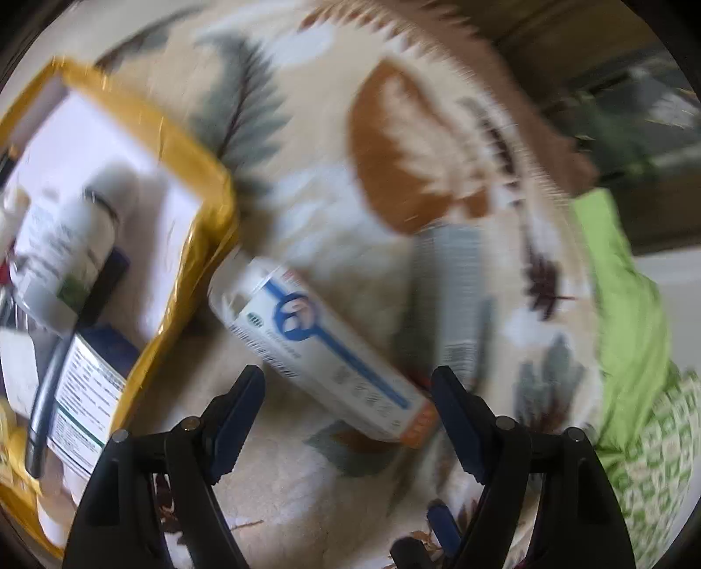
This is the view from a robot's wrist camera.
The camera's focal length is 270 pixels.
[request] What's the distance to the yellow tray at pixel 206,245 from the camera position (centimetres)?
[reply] ~8.8 cm.
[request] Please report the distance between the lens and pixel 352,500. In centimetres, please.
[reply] ~14.3 cm.
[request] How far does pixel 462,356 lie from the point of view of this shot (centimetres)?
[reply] ~13.6 cm.
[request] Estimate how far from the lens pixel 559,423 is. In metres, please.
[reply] ~0.179 m.
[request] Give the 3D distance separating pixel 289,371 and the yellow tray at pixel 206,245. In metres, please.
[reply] ~0.064 m.
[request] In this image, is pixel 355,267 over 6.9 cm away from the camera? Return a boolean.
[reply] True
